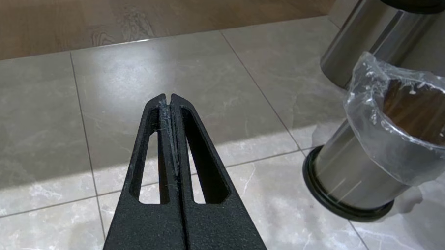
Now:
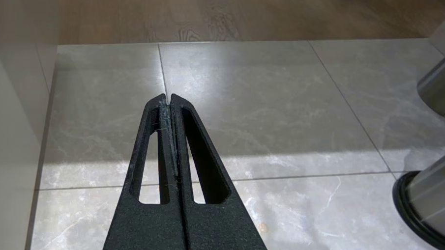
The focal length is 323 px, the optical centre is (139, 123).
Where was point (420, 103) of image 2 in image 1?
[323, 78]
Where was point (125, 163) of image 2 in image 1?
[39, 182]
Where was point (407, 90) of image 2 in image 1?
[312, 67]
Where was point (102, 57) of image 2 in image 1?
[11, 73]
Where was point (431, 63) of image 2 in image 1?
[331, 39]
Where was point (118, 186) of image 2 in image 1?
[31, 210]
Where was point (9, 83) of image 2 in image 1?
out of view
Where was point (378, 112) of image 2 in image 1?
[287, 92]
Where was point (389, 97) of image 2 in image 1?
[296, 76]
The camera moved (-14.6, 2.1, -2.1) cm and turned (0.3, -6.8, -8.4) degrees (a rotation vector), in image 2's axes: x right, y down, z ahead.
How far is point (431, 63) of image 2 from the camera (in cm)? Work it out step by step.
Match in image 1: (331, 39)
Lens distortion: too large to triangulate
Estimated depth ~ 122.2 cm
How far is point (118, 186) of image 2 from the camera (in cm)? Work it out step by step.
Match in image 1: (31, 210)
Lens distortion: small
Without the rotation = (31, 210) rotated by (-0.3, 6.8, 8.4) degrees = (61, 195)
Disparity in x = 61 - 118 = -57 px
Pixels from centre = 61 - 139 = -78 px
Depth = (focal length * move right - pixels from centre * move ahead) / disparity = (323 * (-14.6) - (-78) * (-2.1)) / (-57) = (-4715.8 - 163.8) / (-57) = -4879.6 / (-57) = 85.6 cm
